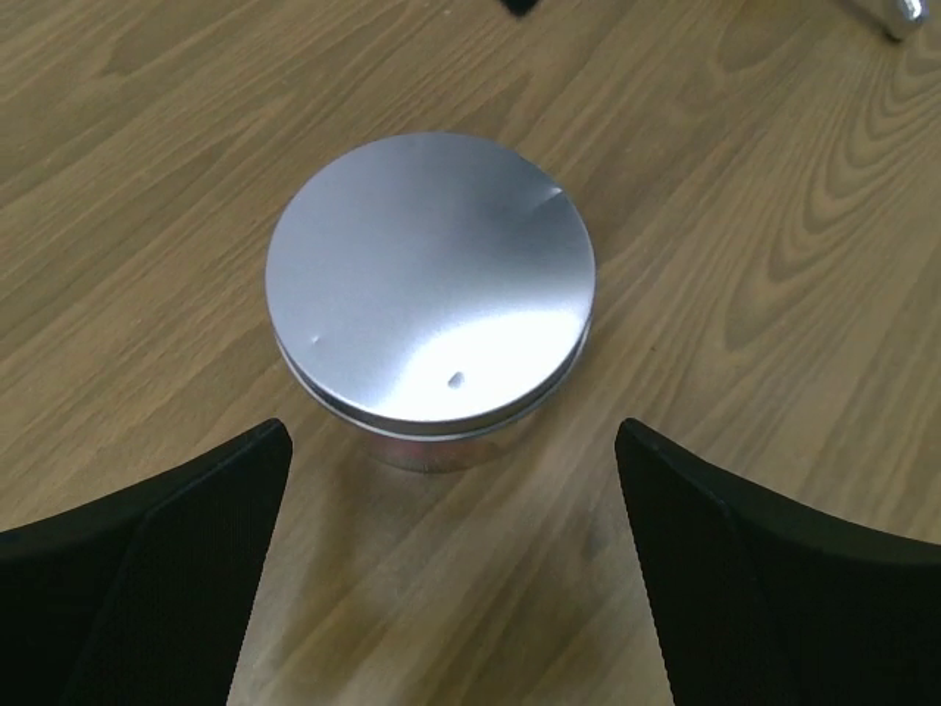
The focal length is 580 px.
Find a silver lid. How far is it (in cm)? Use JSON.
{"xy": [430, 278], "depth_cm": 13.9}
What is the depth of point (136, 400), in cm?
19.5
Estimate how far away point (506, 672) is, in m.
0.17
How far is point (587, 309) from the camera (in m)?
0.14
